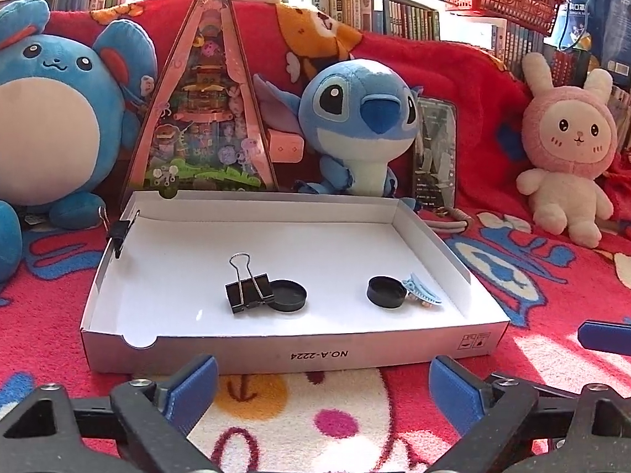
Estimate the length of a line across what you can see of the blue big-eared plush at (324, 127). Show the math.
Real size ≈ 17.1 cm
Edge pixels: (274, 127), (417, 127)
Size in pixels = 417 - 274 = 143 px
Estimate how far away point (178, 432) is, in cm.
7.3
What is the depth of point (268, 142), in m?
0.456
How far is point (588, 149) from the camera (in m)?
0.531
